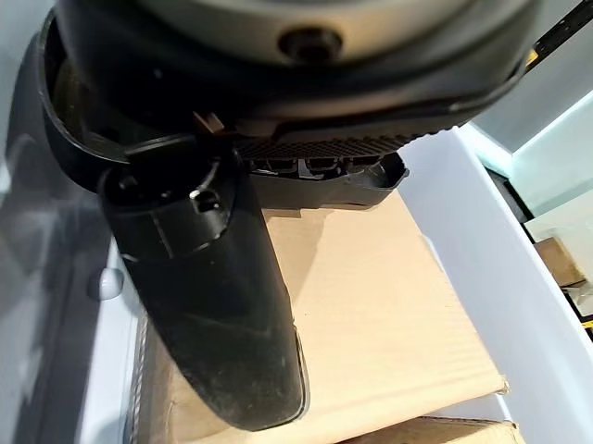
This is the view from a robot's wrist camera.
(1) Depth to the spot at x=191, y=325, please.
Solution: ~0.067 meters
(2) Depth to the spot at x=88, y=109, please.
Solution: ~0.127 meters
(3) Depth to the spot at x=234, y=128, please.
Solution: ~0.058 meters
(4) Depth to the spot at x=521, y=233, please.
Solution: ~0.231 meters
